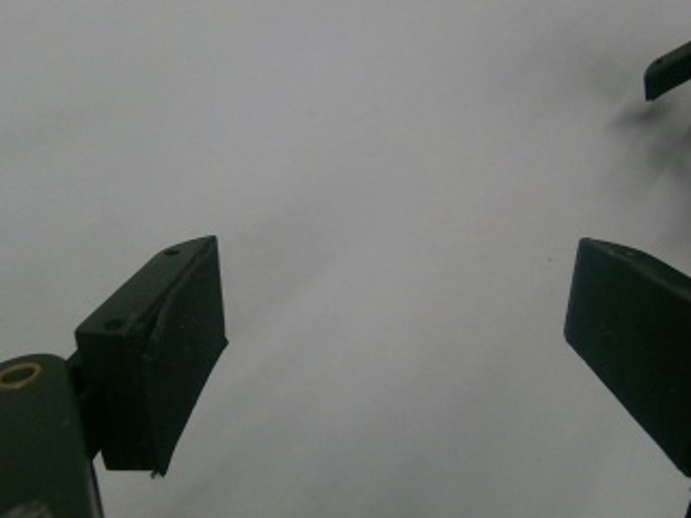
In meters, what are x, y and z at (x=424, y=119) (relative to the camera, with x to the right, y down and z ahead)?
(0.042, -0.075, 0.252)

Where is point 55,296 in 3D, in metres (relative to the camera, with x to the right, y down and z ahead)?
(-0.103, 0.013, 0.166)

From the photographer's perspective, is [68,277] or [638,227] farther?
[638,227]

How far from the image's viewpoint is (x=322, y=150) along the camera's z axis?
224mm

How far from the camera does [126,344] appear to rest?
6.7cm

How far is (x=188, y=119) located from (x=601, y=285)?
0.181 metres

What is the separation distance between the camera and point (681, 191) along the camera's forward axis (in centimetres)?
29.5

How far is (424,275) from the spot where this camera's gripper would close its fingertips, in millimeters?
105

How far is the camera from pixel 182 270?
8.5 centimetres

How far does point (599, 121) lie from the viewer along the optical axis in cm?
29.8

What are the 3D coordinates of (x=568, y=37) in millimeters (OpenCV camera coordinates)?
(156, -154, 323)

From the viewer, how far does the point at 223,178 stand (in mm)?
203

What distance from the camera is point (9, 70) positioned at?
0.638 ft

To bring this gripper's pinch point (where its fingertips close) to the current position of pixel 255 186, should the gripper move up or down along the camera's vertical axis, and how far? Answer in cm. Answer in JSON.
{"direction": "up", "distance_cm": 3.4}

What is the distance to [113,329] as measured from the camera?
0.070m

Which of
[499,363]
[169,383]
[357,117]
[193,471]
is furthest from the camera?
[357,117]

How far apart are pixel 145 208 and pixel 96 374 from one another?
0.132 meters

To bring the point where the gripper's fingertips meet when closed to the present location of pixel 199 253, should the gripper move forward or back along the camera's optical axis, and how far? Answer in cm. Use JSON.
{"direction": "back", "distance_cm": 2.0}

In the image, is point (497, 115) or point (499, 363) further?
point (497, 115)

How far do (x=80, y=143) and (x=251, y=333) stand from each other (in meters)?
0.105

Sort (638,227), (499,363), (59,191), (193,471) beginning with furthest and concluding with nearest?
(638,227)
(499,363)
(59,191)
(193,471)

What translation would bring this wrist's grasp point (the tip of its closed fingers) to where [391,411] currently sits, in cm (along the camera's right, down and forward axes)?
(0.8, 5.8, 7.3)

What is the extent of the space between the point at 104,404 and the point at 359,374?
127 millimetres

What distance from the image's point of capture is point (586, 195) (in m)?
0.267

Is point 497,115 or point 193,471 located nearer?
point 193,471

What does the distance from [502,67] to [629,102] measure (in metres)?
0.100

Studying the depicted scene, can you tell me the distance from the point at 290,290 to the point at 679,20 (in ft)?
1.314
